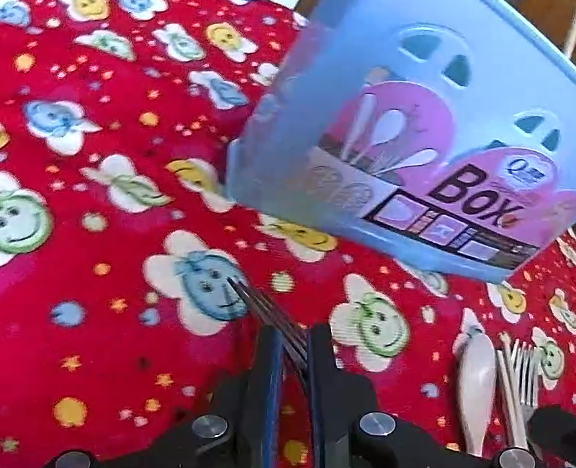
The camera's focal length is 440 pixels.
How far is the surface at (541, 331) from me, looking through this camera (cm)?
24.6 cm.
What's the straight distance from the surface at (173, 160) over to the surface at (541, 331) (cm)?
24.0 cm.
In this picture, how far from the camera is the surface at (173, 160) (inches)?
8.1 in.
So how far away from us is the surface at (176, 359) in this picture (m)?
0.136 m.
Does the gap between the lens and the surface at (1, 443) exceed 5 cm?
Yes.
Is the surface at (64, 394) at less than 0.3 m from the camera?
Yes.
